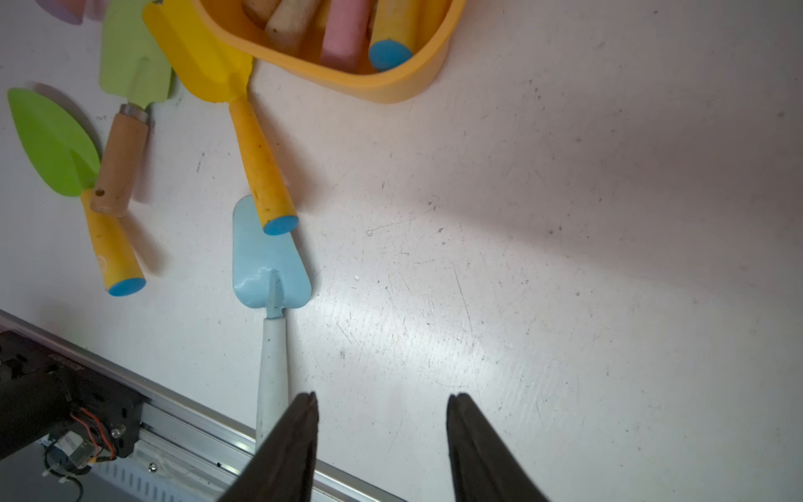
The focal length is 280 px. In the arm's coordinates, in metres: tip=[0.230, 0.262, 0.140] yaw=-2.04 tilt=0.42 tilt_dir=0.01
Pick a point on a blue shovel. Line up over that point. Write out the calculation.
Blue shovel: pixel (272, 270)
Spot straight below the gripper: (423, 302)
Error right in the image ≈ -0.125 m
Error up in the image ≈ 0.021 m
Image right, in the arm's axes = (cos(yaw), sin(yaw)) = (cos(-2.04), sin(-2.04)) = (-0.452, -0.892)
Image up, in the arm's axes = (-sin(yaw), cos(yaw)) = (0.892, -0.452)
Move = error right · image right + error up · image up = -0.125 · (-0.452, -0.892) + 0.021 · (0.892, -0.452) = (0.075, 0.102) m
New position = tip + move = (0.230, 0.262) + (0.075, 0.102) = (0.305, 0.364) m
Length of the move = √(0.075² + 0.102²) = 0.127 m
Lined up before the move (within 0.02 m)? 0.127 ≥ 0.02, so no
